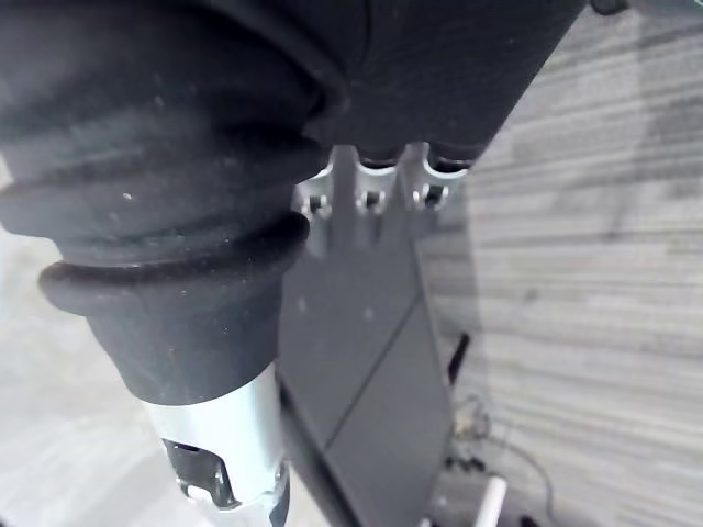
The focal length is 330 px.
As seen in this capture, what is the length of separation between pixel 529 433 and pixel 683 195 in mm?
785

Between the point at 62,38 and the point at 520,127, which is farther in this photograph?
the point at 520,127

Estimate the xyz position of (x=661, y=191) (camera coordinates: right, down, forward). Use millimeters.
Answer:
(503, -133, 508)

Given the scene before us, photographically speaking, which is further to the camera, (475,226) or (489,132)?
(475,226)

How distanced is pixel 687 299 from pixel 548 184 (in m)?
0.315

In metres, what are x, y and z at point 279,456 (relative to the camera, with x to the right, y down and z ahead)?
(-0.015, 0.042, 0.077)

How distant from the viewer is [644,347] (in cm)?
66.2

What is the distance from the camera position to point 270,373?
0.233 feet

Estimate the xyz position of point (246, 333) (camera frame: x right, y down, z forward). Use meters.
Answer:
(-0.017, 0.010, 0.060)

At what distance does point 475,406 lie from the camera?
1084 millimetres

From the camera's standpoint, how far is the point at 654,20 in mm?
411

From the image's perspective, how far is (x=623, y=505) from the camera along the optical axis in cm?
94.7

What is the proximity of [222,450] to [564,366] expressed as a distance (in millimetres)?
943

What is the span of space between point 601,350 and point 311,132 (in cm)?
89.1

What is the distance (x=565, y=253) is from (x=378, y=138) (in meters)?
0.711

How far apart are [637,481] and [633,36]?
1067 mm

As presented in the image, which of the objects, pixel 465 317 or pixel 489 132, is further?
pixel 465 317

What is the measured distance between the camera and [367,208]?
6.08 inches

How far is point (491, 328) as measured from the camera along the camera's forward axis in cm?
85.7

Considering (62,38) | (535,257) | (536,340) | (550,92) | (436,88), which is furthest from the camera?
(536,340)

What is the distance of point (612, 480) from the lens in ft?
3.009

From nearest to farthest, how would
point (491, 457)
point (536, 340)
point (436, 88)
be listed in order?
point (436, 88)
point (536, 340)
point (491, 457)

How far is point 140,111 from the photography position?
37mm
